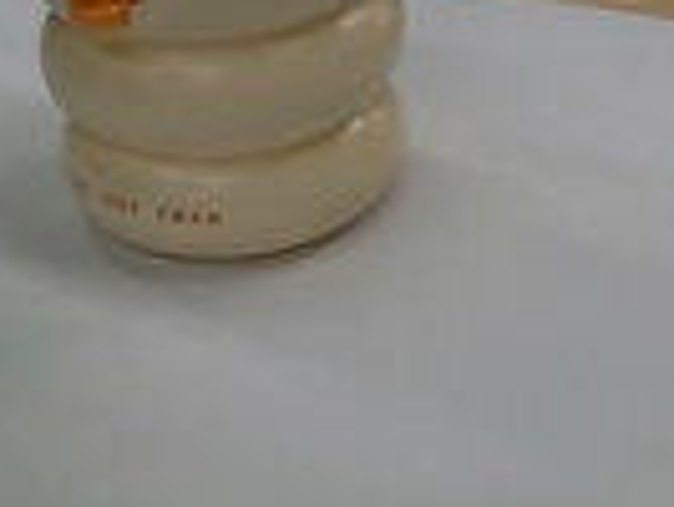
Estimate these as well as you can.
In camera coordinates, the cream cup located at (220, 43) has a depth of 28 centimetres.
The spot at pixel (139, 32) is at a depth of 27 centimetres.
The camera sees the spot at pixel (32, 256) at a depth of 32 centimetres.
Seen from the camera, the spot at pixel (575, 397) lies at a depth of 26 centimetres.
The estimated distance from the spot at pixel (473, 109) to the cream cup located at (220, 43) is 13 centimetres.
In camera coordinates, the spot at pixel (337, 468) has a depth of 24 centimetres.
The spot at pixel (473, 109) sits 38 centimetres from the camera.
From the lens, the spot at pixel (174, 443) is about 25 centimetres away.
